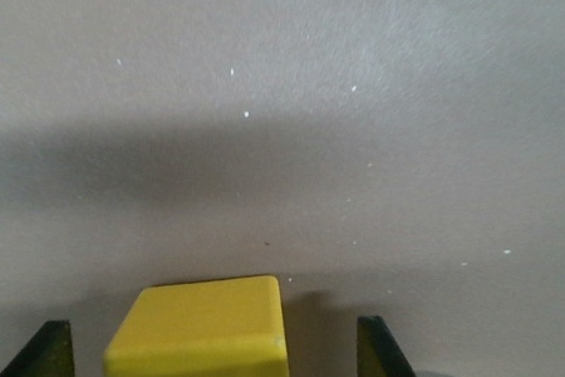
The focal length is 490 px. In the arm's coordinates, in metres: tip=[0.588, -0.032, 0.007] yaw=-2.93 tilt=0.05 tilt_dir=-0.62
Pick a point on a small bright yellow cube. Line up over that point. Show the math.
Small bright yellow cube: pixel (200, 367)
Where the gripper would land: (215, 332)
Offset right in the picture ≈ -0.002 m
Offset up in the picture ≈ 0.005 m, after correcting for the viewing angle (in raw pixels, the point is below the landing spot)
Picture right, in the arm's axes = (cos(yaw), sin(yaw)) = (cos(-2.93), sin(-2.93)) = (-0.978, -0.210)
Picture up, in the arm's axes = (-sin(yaw), cos(yaw)) = (0.210, -0.978)
Move = offset right × picture right + offset up × picture up = -0.002 × (-0.978, -0.210) + 0.005 × (0.210, -0.978) = (0.003, -0.004) m
Target = tip + move = (0.588, -0.032) + (0.003, -0.004) = (0.591, -0.036) m
Distance to move = √(0.003² + (-0.004)²) = 0.005 m
Lined up already (within 0.02 m)? 0.005 < 0.02, so yes
